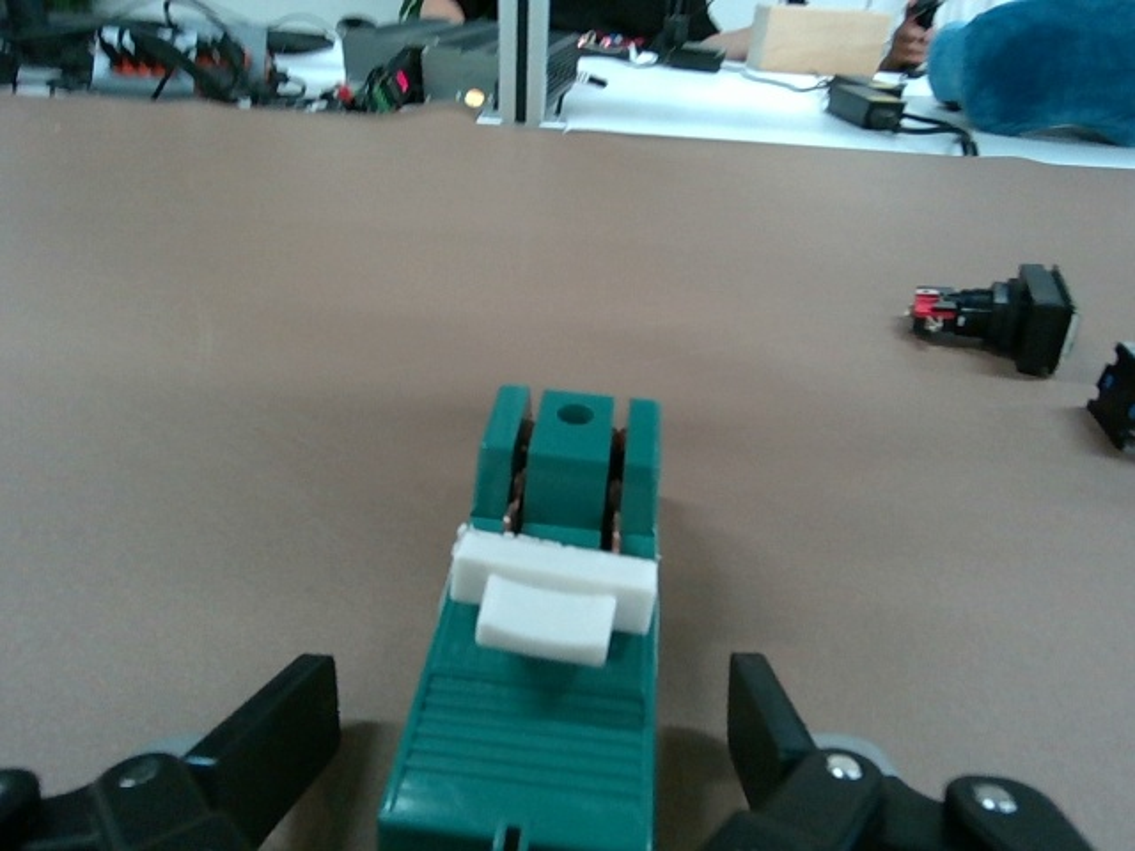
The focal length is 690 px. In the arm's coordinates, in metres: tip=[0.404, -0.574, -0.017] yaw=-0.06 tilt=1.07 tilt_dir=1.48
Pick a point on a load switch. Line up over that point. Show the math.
Load switch: pixel (540, 692)
Where the gripper would land: (529, 692)
Offset right in the image ≈ 0.003 m
Offset up in the image ≈ -0.027 m
Image right, in the arm's axes = (cos(yaw), sin(yaw)) = (cos(-0.06), sin(-0.06)) = (0.998, -0.060)
Image up, in the arm's axes = (-sin(yaw), cos(yaw)) = (0.060, 0.998)
Move = offset right · image right + offset up · image up = 0.003 · (0.998, -0.060) + (-0.027) · (0.060, 0.998) = (0.001, -0.027) m
New position = tip + move = (0.404, -0.574) + (0.001, -0.027) = (0.405, -0.601) m
Length of the move = √(0.001² + (-0.027)²) = 0.027 m
Lined up to begin with (within 0.02 m)? 0.027 ≥ 0.02, so no
